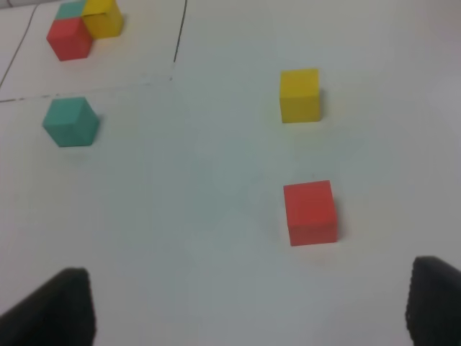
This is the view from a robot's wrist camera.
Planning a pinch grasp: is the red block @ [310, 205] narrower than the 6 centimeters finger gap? Yes.
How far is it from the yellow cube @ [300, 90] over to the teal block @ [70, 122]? A string stretched from the yellow cube @ [300, 90] to the teal block @ [70, 122] would measure 24.9 centimeters.
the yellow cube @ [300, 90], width Width-wise, the yellow cube @ [300, 90] comes in at 3.9 centimeters.
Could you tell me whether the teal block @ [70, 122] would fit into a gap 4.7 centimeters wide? No.
